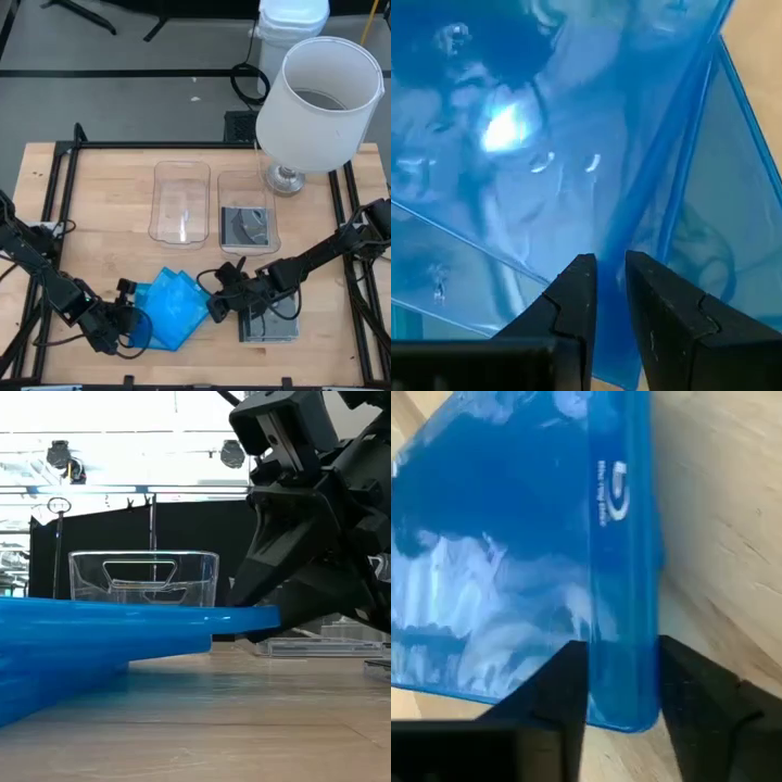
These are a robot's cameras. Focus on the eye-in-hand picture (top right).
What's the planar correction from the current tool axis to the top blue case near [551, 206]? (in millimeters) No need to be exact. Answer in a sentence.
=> The move is 21 millimeters left and 0 millimeters up.
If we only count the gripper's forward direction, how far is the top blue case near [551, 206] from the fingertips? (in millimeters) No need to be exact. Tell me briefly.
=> 45 millimeters along the approach axis.
